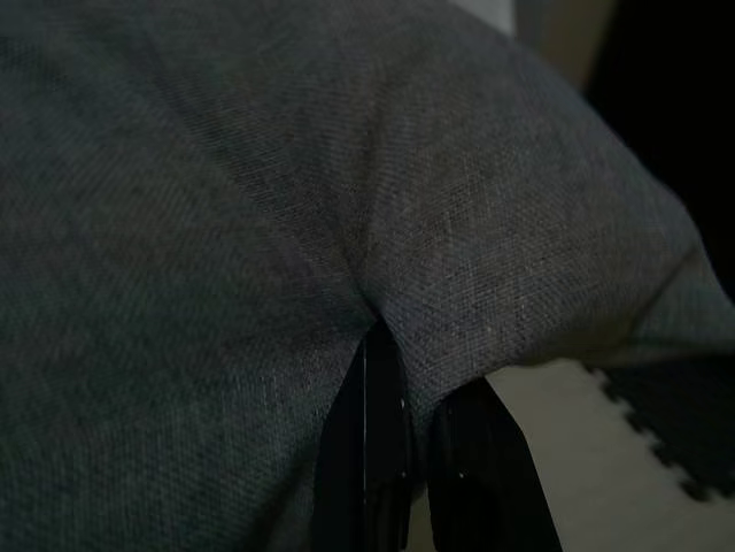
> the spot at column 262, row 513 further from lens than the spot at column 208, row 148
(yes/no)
No
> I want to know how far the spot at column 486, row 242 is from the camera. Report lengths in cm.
8.5 centimetres
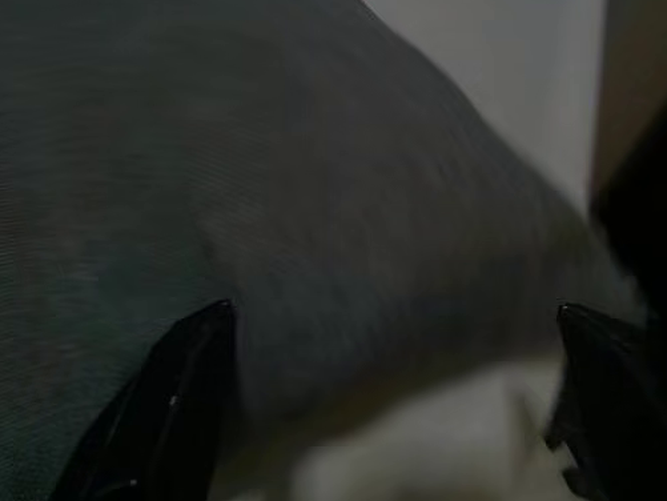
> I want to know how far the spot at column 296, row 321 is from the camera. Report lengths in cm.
11.2 centimetres
